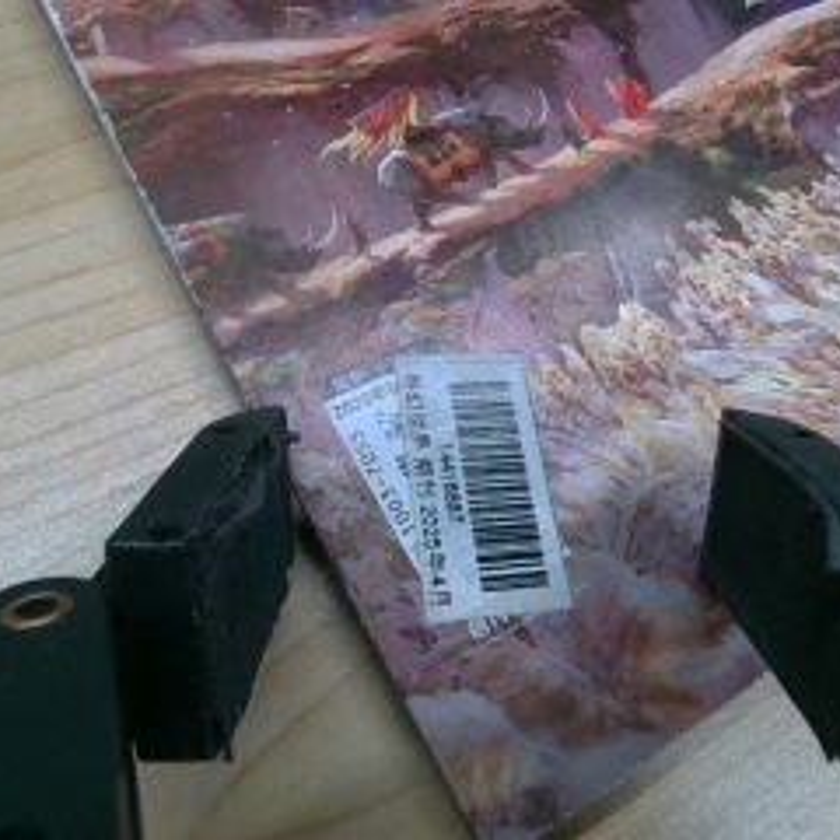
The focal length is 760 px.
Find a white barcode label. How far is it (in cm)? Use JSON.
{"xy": [491, 565], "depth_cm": 9.0}
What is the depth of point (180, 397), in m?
0.115
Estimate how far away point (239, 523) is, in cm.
7.4
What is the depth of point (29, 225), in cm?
12.6
